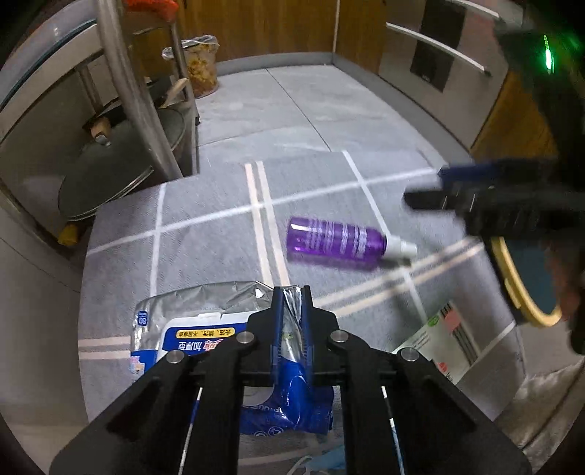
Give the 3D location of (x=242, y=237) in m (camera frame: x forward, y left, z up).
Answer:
(0.221, 0.048, 0.002)

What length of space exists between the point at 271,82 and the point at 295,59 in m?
0.352

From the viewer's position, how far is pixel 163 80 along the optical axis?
0.451 meters

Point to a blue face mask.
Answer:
(329, 466)

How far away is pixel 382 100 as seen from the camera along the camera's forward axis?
2.829 ft

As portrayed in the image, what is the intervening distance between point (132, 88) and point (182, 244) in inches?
7.56

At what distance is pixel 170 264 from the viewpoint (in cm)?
20.3

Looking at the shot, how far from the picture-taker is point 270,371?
0.211ft

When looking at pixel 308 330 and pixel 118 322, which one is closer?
pixel 308 330

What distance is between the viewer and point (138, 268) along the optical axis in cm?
19.9

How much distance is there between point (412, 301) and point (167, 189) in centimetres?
30.6

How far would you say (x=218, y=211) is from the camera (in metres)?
0.235

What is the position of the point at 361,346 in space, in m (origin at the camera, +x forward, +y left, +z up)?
(0.072, -0.026, -0.039)

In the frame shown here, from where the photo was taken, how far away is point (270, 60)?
101.6 centimetres

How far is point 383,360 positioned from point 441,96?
875mm

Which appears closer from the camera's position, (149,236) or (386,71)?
(149,236)

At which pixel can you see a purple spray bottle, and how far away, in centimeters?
(335,243), 18.8 centimeters

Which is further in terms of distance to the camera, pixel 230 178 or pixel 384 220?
pixel 230 178

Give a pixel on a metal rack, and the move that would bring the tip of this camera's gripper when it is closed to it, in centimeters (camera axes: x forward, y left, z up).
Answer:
[139, 94], offset (4.2, 17.2, 20.1)

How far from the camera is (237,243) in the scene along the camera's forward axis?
217mm

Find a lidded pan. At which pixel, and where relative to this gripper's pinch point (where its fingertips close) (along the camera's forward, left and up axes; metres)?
(120, 165), offset (0.157, 0.290, 0.162)
